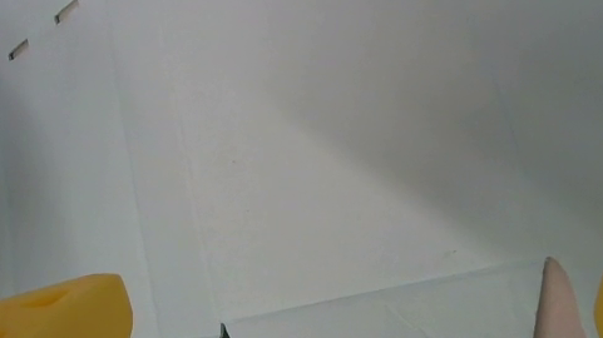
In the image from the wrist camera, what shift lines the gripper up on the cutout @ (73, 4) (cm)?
12.9 to the left and 1.8 up
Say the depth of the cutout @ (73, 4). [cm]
22.2
